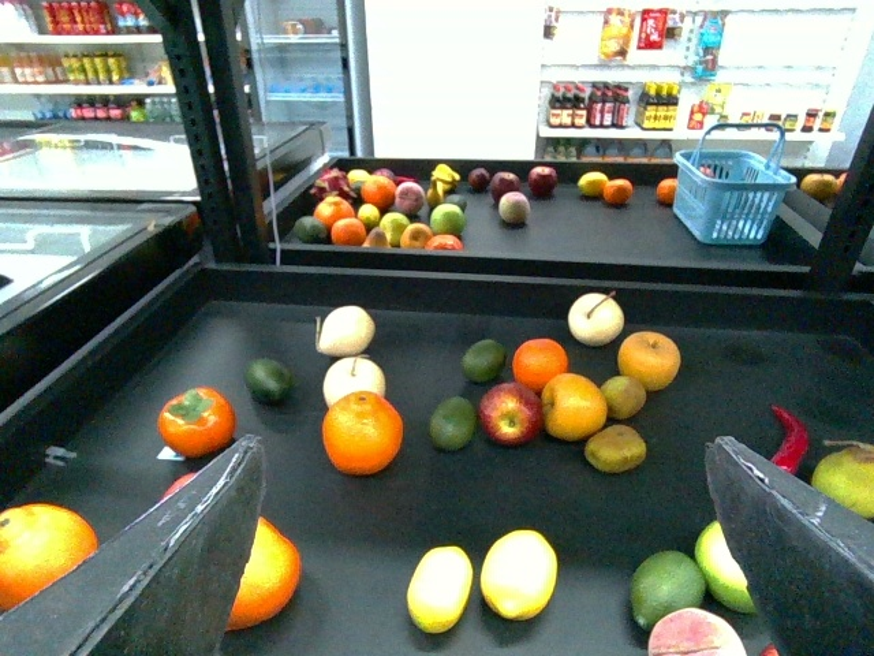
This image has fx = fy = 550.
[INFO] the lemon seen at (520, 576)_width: 7 cm.
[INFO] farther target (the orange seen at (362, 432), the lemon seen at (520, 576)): The orange.
